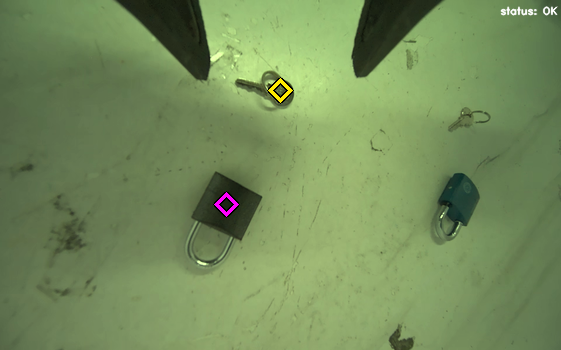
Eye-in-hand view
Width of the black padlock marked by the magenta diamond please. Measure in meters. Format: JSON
{"value_m": 0.031}

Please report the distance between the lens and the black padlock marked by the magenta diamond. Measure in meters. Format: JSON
{"value_m": 0.114}

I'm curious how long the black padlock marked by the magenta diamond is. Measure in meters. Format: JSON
{"value_m": 0.053}

